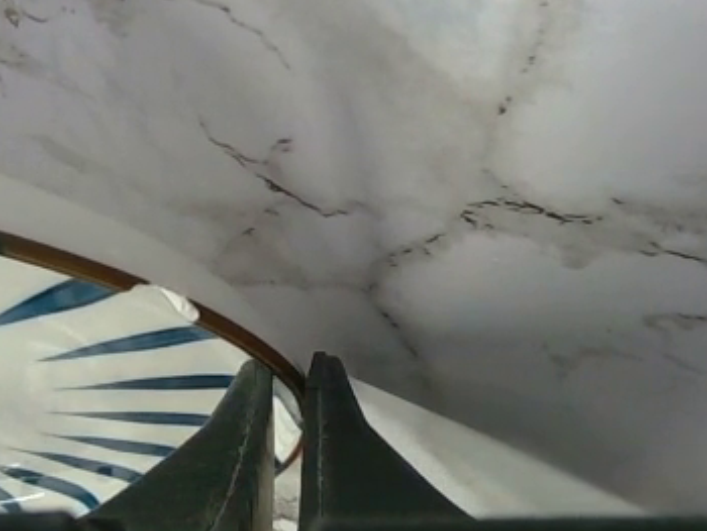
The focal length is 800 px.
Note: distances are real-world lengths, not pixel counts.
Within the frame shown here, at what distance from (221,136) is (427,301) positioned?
44 millimetres

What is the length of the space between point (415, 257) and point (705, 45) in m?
0.055

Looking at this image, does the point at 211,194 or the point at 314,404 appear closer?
the point at 314,404

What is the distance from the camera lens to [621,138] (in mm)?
89

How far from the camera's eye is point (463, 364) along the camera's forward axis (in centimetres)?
13.0

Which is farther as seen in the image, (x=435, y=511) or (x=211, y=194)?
(x=211, y=194)

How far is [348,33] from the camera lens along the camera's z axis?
0.103 metres

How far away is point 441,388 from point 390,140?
4.9 centimetres

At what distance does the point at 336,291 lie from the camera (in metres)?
0.139

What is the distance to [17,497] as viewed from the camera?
20.8 centimetres

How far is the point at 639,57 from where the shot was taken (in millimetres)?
82

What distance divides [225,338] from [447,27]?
0.260 feet

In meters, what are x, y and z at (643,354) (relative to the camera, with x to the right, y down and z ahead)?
(0.038, 0.012, 0.106)

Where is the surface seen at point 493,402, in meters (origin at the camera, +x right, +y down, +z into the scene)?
(0.023, 0.023, 0.132)

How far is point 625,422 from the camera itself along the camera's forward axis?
116 mm

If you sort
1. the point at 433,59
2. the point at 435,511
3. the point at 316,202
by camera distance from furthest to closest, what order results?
1. the point at 316,202
2. the point at 433,59
3. the point at 435,511

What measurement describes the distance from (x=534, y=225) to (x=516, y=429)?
0.143 feet

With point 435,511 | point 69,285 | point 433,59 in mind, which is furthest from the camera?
point 69,285

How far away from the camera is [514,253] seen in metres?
0.109

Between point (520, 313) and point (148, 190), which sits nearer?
point (520, 313)

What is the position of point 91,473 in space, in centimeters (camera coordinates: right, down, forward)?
(-6.6, 5.3, 19.8)

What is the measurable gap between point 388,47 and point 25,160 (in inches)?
4.64

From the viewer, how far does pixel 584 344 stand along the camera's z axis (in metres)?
0.111
